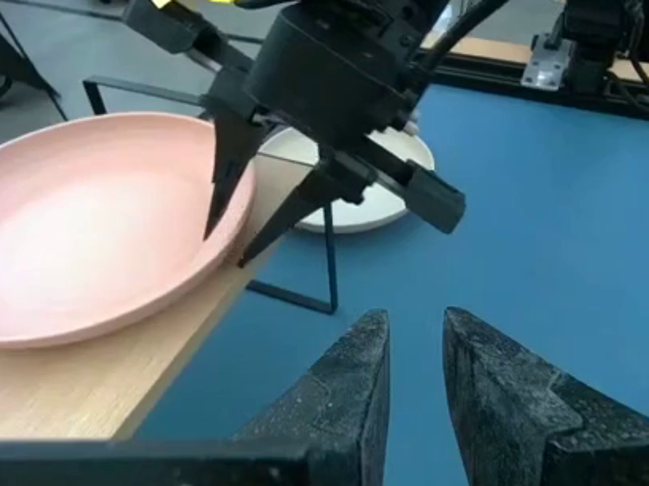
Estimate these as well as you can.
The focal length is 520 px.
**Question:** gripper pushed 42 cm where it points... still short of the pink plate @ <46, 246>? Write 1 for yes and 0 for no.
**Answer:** 0

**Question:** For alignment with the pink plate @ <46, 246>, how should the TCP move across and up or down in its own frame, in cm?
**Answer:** The gripper should go 20.9 cm left and 5.1 cm down.

